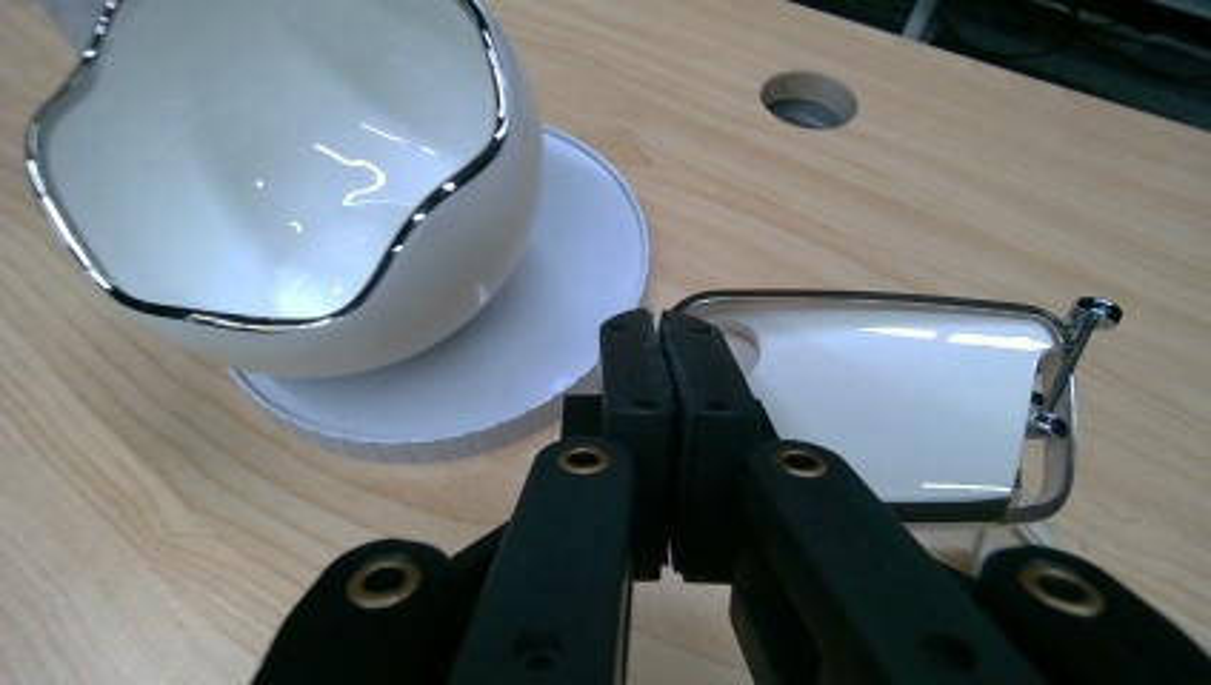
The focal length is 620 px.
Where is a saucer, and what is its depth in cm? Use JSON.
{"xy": [464, 398], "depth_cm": 20.6}
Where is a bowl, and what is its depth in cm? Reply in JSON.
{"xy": [284, 152], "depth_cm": 22.3}
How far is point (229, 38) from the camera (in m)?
0.201
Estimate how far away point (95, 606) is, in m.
0.183
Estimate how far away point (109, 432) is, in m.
0.213
